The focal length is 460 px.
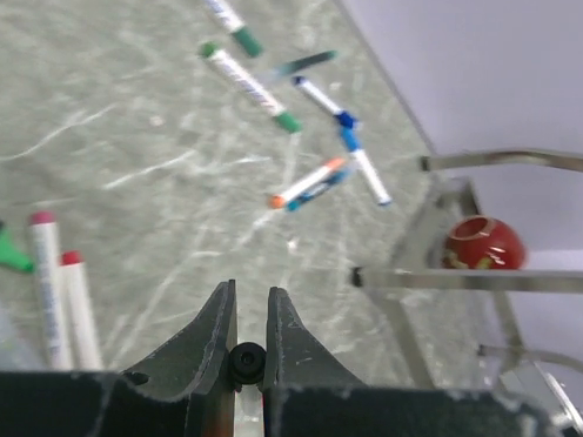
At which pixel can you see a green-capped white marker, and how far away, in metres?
(250,87), 0.402 metres

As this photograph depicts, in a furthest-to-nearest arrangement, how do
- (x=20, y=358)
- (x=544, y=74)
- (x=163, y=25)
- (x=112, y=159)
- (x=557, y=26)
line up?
1. (x=544, y=74)
2. (x=557, y=26)
3. (x=163, y=25)
4. (x=112, y=159)
5. (x=20, y=358)

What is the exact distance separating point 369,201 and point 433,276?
0.135 meters

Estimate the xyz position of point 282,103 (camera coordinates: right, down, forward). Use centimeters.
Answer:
(-0.9, -11.0, 45.0)

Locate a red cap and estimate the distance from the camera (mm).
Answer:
(73, 260), 267 mm

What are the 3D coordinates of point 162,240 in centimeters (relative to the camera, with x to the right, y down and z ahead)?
(-9.2, 1.6, 32.7)

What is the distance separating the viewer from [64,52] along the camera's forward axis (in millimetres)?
282

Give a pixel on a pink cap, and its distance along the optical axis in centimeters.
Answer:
(41, 219), 25.6 centimeters

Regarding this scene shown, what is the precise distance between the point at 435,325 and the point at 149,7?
1.914 ft

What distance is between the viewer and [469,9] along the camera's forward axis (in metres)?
0.543

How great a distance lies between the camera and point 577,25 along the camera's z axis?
52.4 cm

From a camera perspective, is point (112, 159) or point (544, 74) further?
point (544, 74)

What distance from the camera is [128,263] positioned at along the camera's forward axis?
30.4 centimetres

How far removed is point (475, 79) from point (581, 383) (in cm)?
55.2

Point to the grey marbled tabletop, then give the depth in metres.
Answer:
(79, 98), 0.287 metres

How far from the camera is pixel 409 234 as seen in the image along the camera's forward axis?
0.649 metres

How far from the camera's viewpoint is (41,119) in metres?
0.267

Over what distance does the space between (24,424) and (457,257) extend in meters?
0.655

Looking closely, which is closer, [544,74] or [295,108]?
[295,108]

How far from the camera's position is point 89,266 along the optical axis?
282mm

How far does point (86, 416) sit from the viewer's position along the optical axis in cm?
3.1
